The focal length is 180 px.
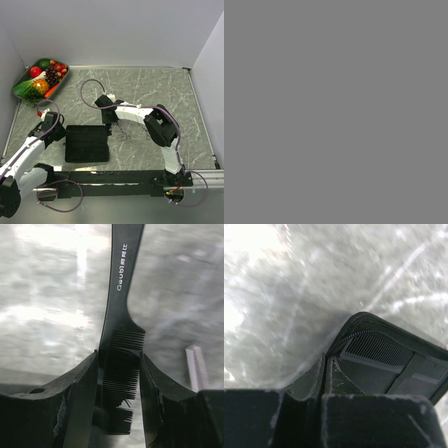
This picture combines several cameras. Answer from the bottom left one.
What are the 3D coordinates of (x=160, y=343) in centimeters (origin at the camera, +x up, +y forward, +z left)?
(-0.6, 14.3, -3.8)

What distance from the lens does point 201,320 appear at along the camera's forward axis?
132 millimetres

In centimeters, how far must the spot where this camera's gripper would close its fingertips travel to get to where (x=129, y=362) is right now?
1.0

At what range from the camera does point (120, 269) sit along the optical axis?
0.413 ft

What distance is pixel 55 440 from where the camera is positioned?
0.07 metres

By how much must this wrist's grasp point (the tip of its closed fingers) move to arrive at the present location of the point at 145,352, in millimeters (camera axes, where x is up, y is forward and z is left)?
(5, -2, -21)

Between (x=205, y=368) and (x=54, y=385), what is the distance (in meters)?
0.12

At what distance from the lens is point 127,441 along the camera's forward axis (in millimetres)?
188

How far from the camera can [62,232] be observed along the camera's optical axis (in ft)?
0.40

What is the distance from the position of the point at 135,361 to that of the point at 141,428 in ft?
0.25

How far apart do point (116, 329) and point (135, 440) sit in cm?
12.3

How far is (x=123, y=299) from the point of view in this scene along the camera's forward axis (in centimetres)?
13.3

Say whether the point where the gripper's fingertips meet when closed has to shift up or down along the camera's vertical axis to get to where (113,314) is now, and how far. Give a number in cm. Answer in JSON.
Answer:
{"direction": "up", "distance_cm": 3.4}

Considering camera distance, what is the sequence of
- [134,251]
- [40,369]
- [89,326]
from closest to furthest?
[134,251] < [89,326] < [40,369]

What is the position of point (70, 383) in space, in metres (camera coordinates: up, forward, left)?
(-0.022, 0.087, 0.019)

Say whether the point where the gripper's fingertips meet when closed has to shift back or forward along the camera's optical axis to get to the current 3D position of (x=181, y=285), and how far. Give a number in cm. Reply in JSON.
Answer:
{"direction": "back", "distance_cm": 2.5}

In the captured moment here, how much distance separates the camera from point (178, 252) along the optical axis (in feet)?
0.39

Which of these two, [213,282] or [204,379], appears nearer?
[213,282]

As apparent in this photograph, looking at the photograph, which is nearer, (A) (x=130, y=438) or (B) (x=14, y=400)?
(B) (x=14, y=400)

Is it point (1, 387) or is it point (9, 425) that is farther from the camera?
point (1, 387)

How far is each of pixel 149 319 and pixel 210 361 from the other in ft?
0.20

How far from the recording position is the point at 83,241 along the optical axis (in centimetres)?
12.3

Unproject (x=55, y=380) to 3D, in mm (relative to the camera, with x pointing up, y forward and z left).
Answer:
(-22, 93, 28)

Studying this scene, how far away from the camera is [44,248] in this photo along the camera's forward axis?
0.420ft

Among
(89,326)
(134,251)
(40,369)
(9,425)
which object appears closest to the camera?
(9,425)

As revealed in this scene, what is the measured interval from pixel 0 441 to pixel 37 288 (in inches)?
4.67

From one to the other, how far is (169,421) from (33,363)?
0.468 feet
